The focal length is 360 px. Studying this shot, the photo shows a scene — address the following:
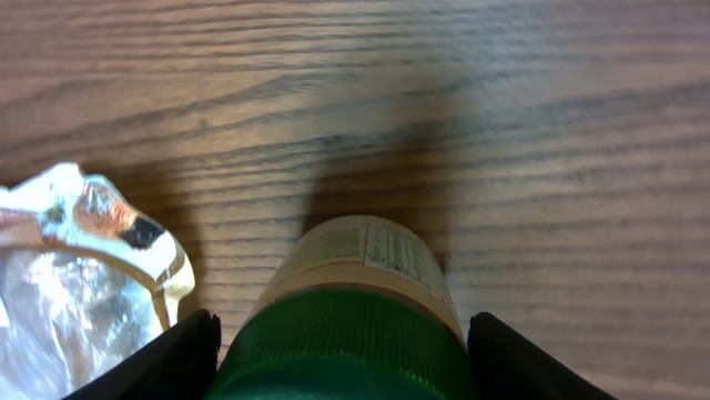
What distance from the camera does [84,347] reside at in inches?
5.84

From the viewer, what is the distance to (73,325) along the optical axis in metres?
0.147

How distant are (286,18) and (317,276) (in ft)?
0.318

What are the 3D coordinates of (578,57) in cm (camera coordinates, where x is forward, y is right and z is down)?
(12.0, 7.6, -4.7)

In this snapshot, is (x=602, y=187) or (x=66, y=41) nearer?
(x=602, y=187)

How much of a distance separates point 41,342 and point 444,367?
0.169 m

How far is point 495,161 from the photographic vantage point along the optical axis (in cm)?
13.3

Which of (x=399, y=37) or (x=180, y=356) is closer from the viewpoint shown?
(x=180, y=356)

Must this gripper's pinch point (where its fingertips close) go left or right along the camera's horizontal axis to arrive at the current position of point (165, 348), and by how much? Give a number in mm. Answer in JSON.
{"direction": "left", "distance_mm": 36}

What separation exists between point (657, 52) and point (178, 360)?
162 millimetres

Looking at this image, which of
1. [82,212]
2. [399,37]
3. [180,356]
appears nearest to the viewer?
[180,356]

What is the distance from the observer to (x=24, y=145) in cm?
16.7

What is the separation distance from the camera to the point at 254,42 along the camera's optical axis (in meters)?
0.137

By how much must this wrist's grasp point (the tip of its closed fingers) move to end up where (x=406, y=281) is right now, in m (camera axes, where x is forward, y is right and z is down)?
(-0.001, 0.014, -0.013)

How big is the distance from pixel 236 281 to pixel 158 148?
2.69 inches

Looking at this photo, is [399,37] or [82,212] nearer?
[399,37]

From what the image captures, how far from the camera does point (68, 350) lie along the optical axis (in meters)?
0.149

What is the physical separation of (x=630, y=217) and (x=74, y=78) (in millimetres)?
229

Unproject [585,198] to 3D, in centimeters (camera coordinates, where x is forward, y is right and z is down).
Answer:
(13.1, 8.5, 0.0)

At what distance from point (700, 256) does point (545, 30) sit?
3.89 inches

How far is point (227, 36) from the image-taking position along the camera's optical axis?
0.452ft

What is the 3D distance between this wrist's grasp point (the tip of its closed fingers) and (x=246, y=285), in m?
0.086

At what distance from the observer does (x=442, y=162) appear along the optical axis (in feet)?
0.447

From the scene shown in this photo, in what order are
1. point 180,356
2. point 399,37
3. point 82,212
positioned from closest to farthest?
point 180,356, point 399,37, point 82,212

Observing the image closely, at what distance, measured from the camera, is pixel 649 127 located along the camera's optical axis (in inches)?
4.77

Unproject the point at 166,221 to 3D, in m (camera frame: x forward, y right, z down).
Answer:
(0.164, -0.085, 0.011)

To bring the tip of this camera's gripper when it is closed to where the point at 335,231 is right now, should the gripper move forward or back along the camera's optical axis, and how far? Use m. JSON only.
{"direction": "forward", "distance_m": 0.035}
